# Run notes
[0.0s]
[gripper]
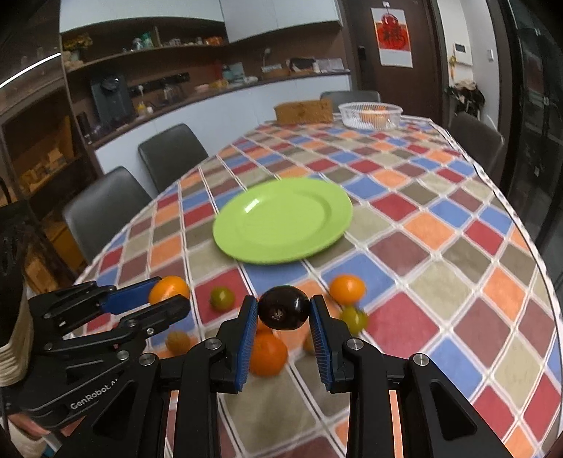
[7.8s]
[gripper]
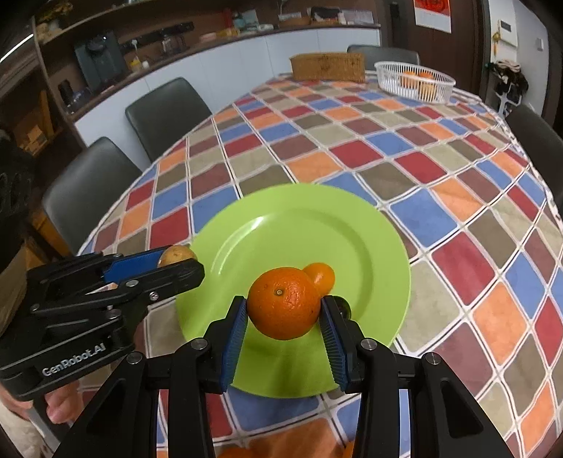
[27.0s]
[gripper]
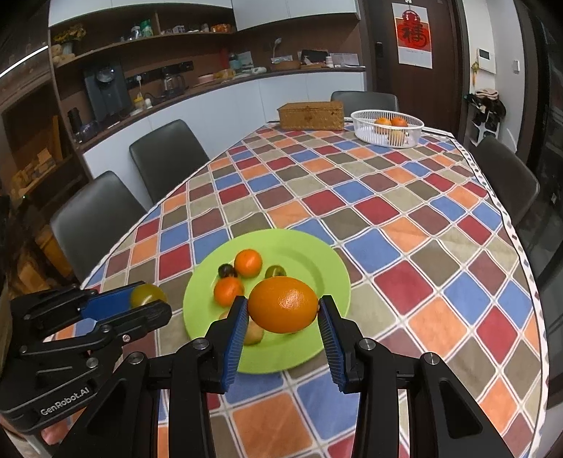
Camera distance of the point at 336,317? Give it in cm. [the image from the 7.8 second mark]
8.9
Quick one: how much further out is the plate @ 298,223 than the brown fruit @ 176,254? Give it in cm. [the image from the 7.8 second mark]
10.4
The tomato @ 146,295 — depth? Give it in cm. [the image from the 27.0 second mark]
12.7
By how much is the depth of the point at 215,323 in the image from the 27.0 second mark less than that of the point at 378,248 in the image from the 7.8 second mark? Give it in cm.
10.2
